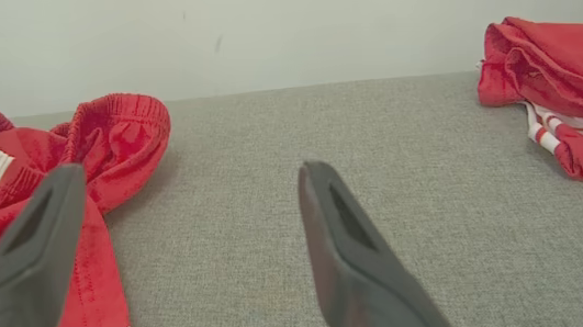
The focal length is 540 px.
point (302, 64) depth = 24 in.
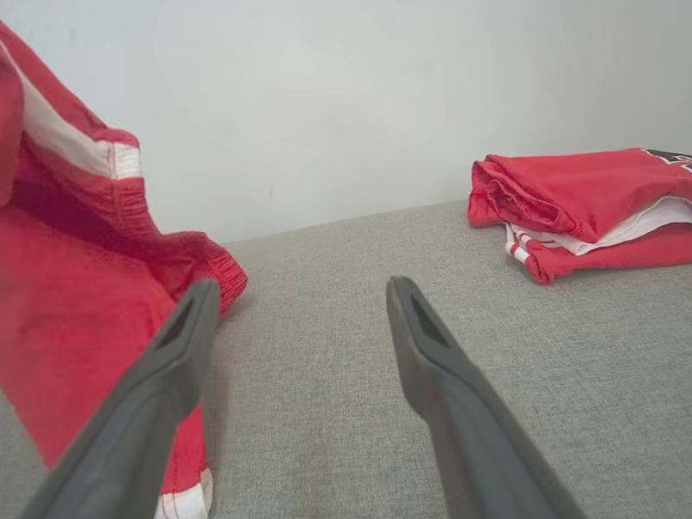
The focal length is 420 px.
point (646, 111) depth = 21 in.
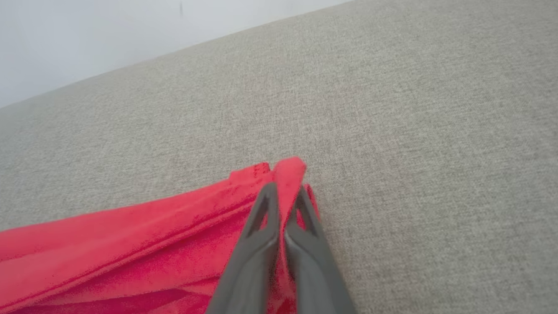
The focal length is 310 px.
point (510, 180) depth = 5 in.
